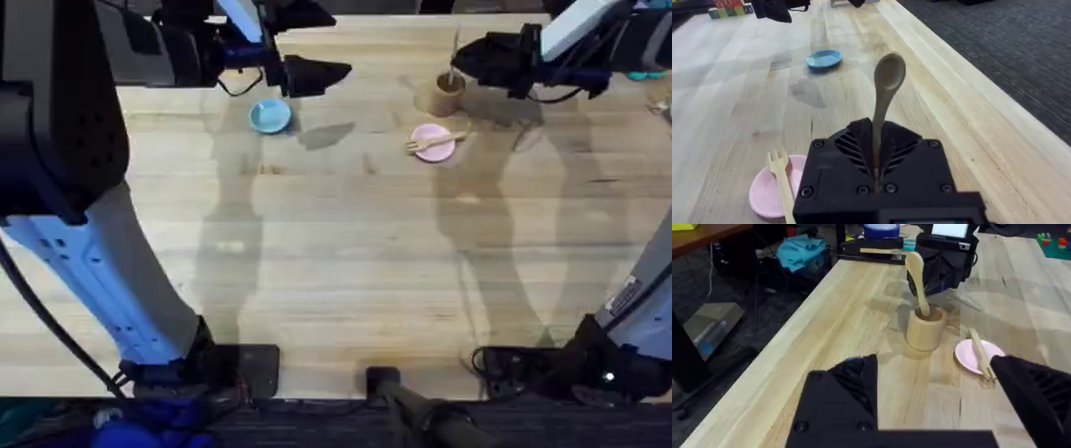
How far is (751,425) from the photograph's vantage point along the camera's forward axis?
317mm

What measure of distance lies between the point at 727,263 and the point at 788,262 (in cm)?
75.2

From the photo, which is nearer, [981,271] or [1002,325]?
[1002,325]

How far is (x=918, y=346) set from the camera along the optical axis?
417 mm

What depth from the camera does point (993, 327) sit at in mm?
469

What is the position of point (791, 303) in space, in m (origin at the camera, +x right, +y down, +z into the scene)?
(-0.633, -0.253, 2.015)

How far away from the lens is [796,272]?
198.6 centimetres

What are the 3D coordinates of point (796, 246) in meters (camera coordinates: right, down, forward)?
(-0.554, -0.653, 1.884)

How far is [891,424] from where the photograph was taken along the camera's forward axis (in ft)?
1.05

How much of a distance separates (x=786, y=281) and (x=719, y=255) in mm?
727

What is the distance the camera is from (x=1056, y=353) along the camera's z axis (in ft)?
1.37

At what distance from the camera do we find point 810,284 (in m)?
1.99

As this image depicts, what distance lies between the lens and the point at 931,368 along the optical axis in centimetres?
39.1

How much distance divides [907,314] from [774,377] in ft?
0.88

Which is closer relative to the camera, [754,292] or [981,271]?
[981,271]

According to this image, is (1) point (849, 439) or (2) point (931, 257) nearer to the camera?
(1) point (849, 439)

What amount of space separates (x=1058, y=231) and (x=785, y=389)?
1016 mm

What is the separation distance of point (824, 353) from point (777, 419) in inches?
5.03

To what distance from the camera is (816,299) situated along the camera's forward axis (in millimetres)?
536

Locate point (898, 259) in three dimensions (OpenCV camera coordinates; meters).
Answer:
(0.070, -0.198, 0.658)

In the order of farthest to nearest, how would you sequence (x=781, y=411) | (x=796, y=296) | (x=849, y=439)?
1. (x=796, y=296)
2. (x=781, y=411)
3. (x=849, y=439)

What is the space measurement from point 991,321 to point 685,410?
146.7cm

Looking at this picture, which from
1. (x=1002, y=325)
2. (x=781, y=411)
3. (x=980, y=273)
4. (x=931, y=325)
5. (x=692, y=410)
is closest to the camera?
(x=781, y=411)
